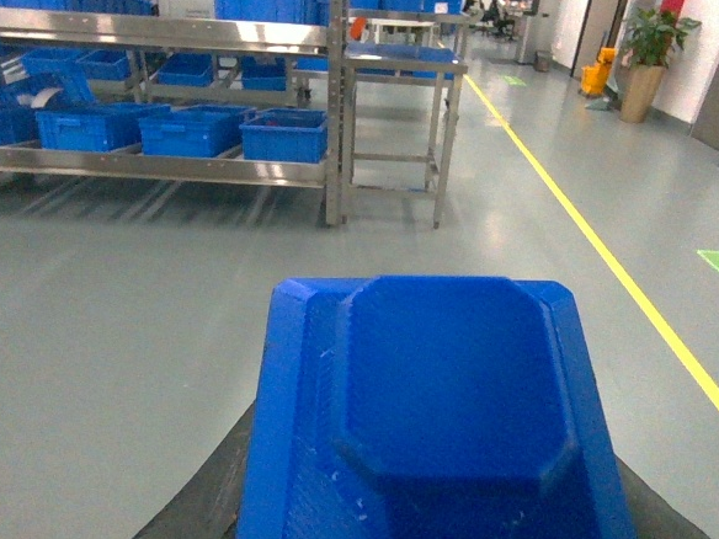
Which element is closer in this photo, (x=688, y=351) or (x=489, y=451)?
(x=489, y=451)

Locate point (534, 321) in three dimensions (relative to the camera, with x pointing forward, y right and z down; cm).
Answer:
(6.8, 2.4, 0.7)

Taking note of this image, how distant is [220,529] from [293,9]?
2.07m

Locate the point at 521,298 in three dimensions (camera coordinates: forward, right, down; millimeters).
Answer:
(70, 23, 4)

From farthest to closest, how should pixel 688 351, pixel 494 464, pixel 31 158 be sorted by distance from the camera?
pixel 31 158
pixel 688 351
pixel 494 464

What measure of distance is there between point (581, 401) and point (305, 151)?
85.38 inches

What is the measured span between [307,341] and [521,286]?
0.107 ft

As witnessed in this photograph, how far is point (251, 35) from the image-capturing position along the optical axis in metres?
1.89

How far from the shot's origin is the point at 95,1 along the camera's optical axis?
81.93 inches

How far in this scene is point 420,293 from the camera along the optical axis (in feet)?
0.23

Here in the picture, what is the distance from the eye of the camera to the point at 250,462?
2.52 inches

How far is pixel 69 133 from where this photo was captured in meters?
2.21

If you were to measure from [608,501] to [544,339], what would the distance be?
2.2 cm

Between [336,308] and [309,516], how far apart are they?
0.086 ft

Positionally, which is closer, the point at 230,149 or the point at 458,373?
the point at 458,373

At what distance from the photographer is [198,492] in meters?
0.07

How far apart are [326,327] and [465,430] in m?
0.02

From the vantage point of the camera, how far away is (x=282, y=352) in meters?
0.07

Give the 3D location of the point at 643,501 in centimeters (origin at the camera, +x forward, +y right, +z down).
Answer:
(6.7, 3.9, 3.2)

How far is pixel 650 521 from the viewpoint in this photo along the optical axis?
6.4 centimetres

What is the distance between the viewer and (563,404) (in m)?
0.06

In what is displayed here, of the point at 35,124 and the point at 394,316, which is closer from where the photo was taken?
the point at 394,316

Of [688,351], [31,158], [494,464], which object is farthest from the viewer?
[31,158]
